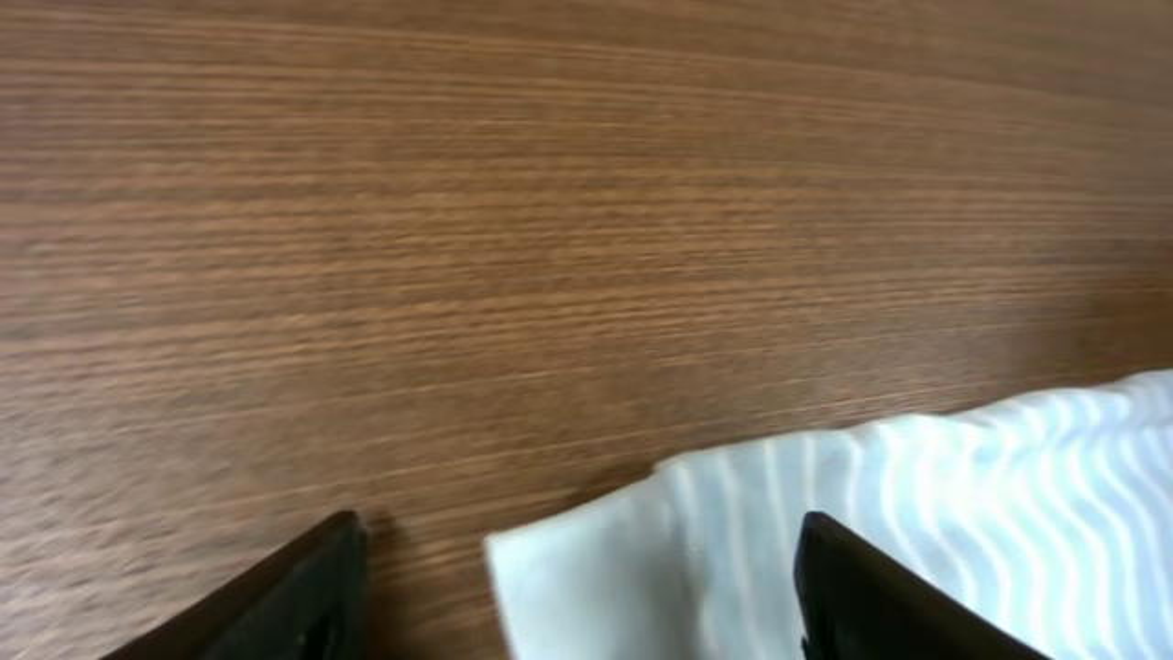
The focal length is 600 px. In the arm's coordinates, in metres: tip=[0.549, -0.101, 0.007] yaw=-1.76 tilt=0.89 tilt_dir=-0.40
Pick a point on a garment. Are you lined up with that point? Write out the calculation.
Garment: pixel (1008, 494)
Going straight down, the gripper lands at: (559, 547)
Offset right in the image ≈ 0.109 m
Offset up in the image ≈ 0.014 m
Image right, in the arm's axes = (cos(yaw), sin(yaw)) = (cos(-1.76), sin(-1.76)) = (-0.188, -0.982)
Image up, in the arm's axes = (-sin(yaw), cos(yaw)) = (0.982, -0.188)
Move = offset right × image right + offset up × image up = 0.109 × (-0.188, -0.982) + 0.014 × (0.982, -0.188) = (-0.007, -0.110) m
New position = tip + move = (0.549, -0.101) + (-0.007, -0.110) = (0.542, -0.211) m
Distance to move = √((-0.007)² + (-0.110)²) = 0.110 m
Lined up (within 0.02 m)? 0.110 ≥ 0.02, so no
